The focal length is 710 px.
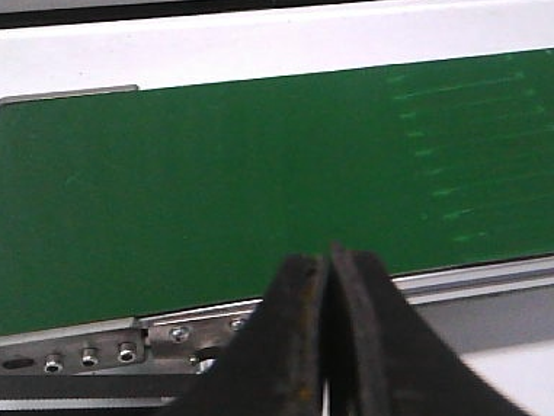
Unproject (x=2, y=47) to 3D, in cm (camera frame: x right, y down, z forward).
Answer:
(-20.8, -12.3, 55.1)

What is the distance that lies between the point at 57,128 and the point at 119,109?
0.033 m

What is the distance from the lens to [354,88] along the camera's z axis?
1.317 ft

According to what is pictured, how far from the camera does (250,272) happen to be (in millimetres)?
319

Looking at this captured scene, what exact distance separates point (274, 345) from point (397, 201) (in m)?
0.262

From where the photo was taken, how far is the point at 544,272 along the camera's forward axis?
12.79 inches

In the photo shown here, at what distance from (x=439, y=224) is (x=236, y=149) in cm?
11.2

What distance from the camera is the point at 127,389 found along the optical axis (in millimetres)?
302

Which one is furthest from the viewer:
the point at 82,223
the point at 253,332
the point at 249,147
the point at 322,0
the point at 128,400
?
the point at 322,0

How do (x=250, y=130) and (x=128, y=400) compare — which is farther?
(x=250, y=130)

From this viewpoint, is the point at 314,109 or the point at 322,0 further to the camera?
the point at 322,0

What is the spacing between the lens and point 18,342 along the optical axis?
0.301 metres

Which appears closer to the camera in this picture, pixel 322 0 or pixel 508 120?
pixel 508 120

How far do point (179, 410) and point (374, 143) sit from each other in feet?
1.007

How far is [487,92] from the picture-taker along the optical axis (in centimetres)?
39.5

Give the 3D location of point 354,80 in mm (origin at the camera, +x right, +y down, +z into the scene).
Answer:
(44, -73, 405)

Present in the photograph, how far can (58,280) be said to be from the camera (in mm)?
321

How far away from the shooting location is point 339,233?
33.2 cm

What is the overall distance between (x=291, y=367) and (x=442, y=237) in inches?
10.08

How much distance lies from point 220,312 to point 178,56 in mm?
286

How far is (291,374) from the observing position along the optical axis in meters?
0.082

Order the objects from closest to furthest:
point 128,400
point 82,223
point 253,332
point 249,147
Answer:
point 253,332 → point 128,400 → point 82,223 → point 249,147

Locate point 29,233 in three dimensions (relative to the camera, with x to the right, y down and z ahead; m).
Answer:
(-0.112, 0.011, 0.338)
